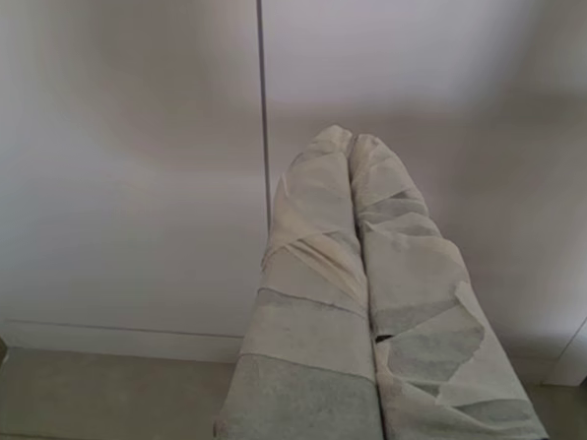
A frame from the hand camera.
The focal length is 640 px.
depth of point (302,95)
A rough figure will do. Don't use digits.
Sixty-two centimetres.
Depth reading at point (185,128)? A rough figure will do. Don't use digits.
Sixty-six centimetres.
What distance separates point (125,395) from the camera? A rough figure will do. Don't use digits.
One hundred fourteen centimetres.
